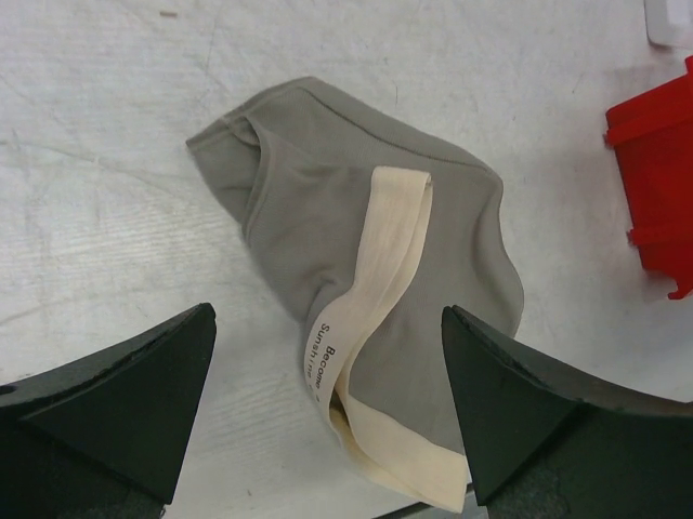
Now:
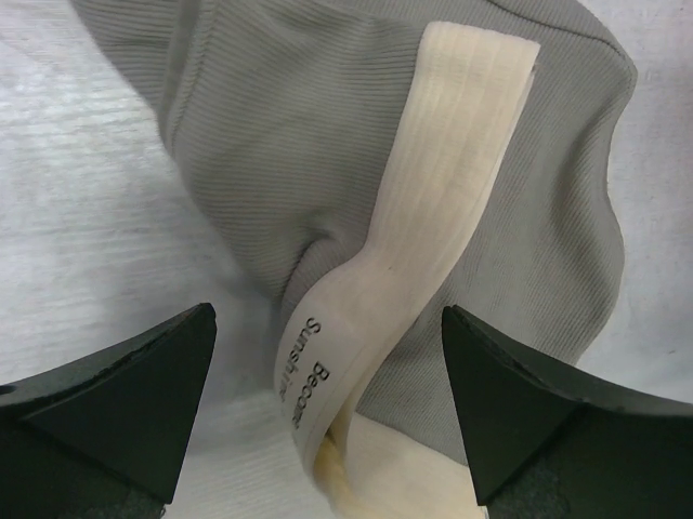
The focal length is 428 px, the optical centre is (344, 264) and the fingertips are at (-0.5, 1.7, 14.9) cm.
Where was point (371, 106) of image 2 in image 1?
[350, 210]
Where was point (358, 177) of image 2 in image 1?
[347, 248]
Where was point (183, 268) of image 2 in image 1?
[249, 305]
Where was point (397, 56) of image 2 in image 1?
[362, 184]
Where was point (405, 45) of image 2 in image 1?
[365, 178]
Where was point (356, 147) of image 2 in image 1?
[344, 231]
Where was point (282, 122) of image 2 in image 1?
[303, 221]
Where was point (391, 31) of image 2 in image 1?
[358, 172]
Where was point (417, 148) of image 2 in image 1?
[375, 229]
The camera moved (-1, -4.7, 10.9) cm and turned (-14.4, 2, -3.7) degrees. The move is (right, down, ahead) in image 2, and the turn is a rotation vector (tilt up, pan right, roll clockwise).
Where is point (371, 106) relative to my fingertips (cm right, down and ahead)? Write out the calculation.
In image 1: (350, 210)
Lens distortion: small
Without the rotation = (350, 210) rotated by (14.4, -2, 3.7) degrees = (342, 95)
Disparity in x = 342 − 371 = -29 px
Pixels from centre = 342 − 344 = -2 px
Depth = (focal length × move right − pixels from centre × move ahead) / disparity = (428 × (-1) − (-2) × 10.9) / (-29) = (-428 − (-21.8)) / (-29) = -406.2 / (-29) = 14.0 cm
Right of the camera = (x − centre x) × depth / focal length = (371 − 344) × 14.0 / 428 = 0.9 cm
Down from the camera = (y − centre y) × depth / focal length = (106 − 264) × 14.0 / 428 = -5.2 cm
From the fingertips = (right, down, depth) − fingertips = (0.9, -5.2, 14.0) − (-0.5, 1.7, 14.9) = (1.4, -6.9, -0.9) cm
Between the fingers? no
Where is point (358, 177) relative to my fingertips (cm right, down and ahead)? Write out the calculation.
In image 1: (347, 248)
Lens distortion: small
Without the rotation = (347, 248) rotated by (14.4, -2, 3.7) degrees = (336, 137)
Disparity in y = 137 − 177 = -40 px
Pixels from centre = 137 − 264 = -127 px
Depth = (focal length × move down − pixels from centre × move ahead) / disparity = (428 × (-4.7) − (-127) × 10.9) / (-40) = (-2011.6 − (-1384.3)) / (-40) = -627.3 / (-40) = 15.7 cm
Right of the camera = (x − centre x) × depth / focal length = (358 − 344) × 15.7 / 428 = 0.5 cm
Down from the camera = (y − centre y) × depth / focal length = (177 − 264) × 15.7 / 428 = -3.2 cm
From the fingertips = (right, down, depth) − fingertips = (0.5, -3.2, 15.7) − (-0.5, 1.7, 14.9) = (1.0, -4.9, 0.8) cm
Between the fingers? no
